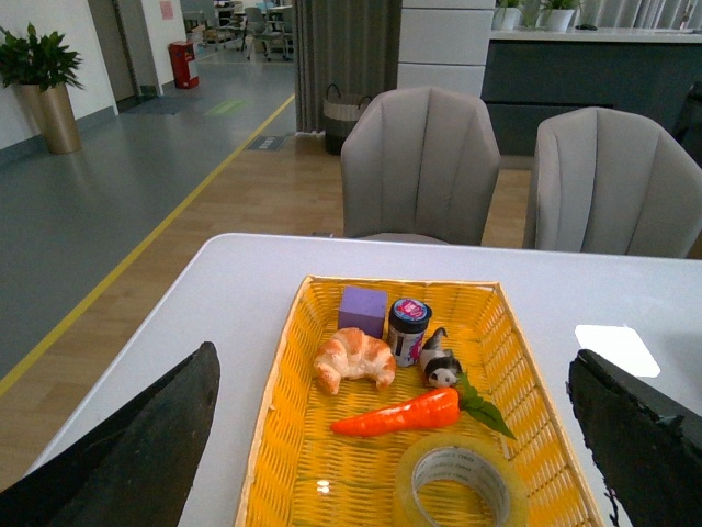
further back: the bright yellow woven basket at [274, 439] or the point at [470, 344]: point at [470, 344]
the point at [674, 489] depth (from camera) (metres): 0.072
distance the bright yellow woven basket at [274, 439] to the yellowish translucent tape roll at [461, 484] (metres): 0.187
